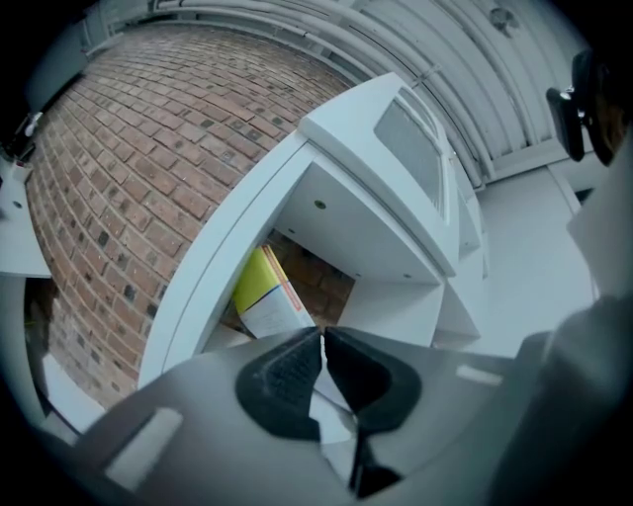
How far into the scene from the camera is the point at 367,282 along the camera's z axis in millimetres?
354

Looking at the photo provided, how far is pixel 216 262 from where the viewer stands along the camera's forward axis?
0.263ft

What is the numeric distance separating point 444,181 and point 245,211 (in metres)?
0.358

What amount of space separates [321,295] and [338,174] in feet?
1.204

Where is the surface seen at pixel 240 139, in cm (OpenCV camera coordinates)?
(-25.0, -36.0, 37.7)

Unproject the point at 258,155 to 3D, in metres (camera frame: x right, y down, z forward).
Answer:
(-0.189, -0.303, 0.399)

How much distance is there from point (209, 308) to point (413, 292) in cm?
28.7

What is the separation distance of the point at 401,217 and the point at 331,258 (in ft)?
0.623

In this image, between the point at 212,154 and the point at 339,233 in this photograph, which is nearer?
the point at 339,233

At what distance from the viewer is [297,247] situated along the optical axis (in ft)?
1.373

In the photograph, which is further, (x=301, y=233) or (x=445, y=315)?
(x=445, y=315)

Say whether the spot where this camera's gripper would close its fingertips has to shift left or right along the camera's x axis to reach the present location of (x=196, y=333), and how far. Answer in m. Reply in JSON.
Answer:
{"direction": "left", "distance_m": 0.083}

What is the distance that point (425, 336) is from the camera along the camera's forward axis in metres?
0.178

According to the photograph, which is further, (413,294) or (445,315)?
(445,315)

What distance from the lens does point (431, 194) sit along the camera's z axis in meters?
0.204

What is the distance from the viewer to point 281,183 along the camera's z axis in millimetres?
104

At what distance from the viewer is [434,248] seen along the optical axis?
171 mm

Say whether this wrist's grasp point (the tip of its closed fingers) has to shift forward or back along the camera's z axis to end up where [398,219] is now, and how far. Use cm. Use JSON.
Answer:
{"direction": "forward", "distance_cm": 4.7}

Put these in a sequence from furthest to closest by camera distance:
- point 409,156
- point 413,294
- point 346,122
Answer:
point 413,294, point 409,156, point 346,122

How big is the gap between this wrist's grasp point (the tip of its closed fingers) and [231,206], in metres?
0.108

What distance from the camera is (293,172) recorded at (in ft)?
0.357

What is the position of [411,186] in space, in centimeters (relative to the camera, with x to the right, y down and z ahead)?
(11.0, -7.9, 15.3)

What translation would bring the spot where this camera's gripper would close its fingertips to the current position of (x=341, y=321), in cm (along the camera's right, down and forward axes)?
(4.8, 12.1, 24.4)

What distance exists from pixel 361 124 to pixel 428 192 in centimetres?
15.3

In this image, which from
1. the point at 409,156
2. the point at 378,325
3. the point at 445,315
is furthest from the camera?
the point at 445,315

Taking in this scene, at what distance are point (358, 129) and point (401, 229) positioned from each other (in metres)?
0.118

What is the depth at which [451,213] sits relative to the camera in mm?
210
